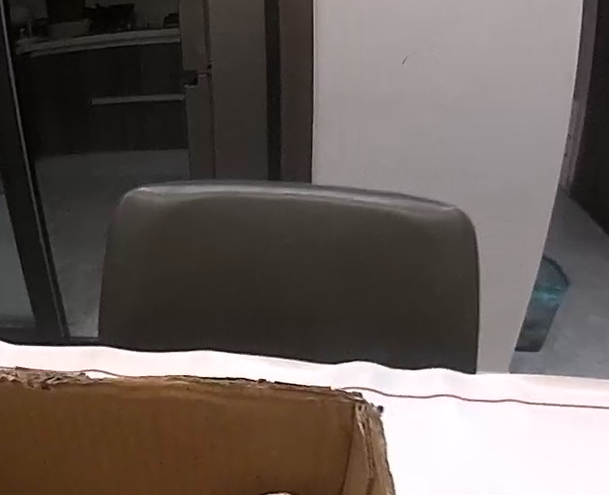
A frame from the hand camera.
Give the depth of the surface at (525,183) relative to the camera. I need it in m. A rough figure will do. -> about 1.26 meters
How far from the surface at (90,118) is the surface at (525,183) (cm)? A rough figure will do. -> about 261 centimeters
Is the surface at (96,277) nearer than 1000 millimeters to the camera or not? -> no
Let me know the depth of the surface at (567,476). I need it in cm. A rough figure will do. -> about 38 centimeters
